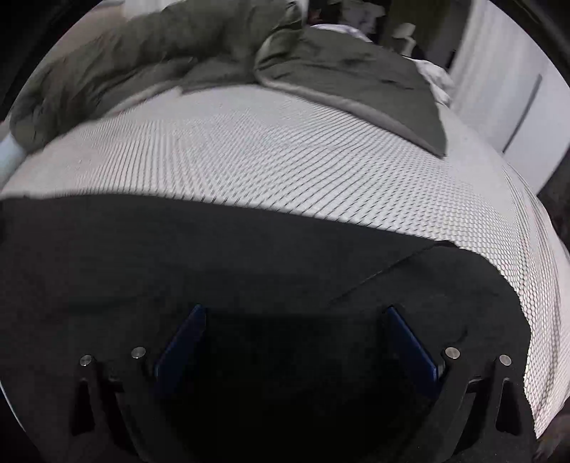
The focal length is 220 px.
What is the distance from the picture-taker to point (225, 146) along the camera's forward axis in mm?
242

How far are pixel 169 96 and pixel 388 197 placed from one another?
546 mm

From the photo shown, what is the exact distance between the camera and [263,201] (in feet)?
0.64

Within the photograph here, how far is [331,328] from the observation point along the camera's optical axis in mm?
114

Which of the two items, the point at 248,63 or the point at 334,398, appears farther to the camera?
the point at 248,63

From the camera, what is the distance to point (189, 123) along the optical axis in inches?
11.37

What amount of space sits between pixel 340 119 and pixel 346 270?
1.049 ft

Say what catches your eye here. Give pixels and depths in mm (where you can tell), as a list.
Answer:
- mattress [285,149]: 250 mm
- crumpled olive-grey duvet [338,71]: 425 mm
- pants [178,249]: 142 mm
- white wall panel [516,89]

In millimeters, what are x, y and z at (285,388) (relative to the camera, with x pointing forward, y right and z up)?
(90, -4, -69)

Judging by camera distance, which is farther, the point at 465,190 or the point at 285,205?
the point at 465,190

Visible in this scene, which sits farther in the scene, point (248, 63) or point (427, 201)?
point (248, 63)

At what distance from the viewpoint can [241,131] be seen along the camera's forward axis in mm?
271

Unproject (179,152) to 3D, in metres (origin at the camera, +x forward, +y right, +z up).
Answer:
(0.225, -0.138, 0.113)

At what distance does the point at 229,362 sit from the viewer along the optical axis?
0.10 metres

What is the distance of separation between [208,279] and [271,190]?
11.1 centimetres

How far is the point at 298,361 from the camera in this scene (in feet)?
0.33

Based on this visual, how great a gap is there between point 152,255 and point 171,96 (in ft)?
1.61

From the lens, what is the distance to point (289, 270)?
139 mm
